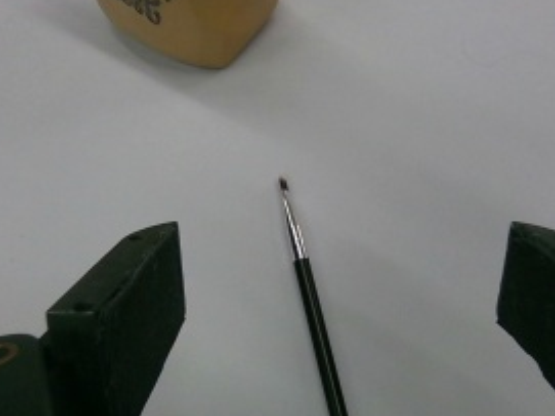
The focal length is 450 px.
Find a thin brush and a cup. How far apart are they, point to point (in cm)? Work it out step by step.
Thin brush: at (316, 322), depth: about 15.7 cm
Cup: at (185, 11), depth: about 17.4 cm
Difference across the image: about 12.9 cm
Depth difference = 17.4 - 15.7 = 1.7 cm
Distance = sqrt(difference across the image^2 + depth difference^2) = sqrt(12.9^2 + 1.7^2) = 13.0 cm
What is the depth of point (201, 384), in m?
0.147
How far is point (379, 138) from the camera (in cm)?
19.4
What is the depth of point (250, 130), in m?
0.193
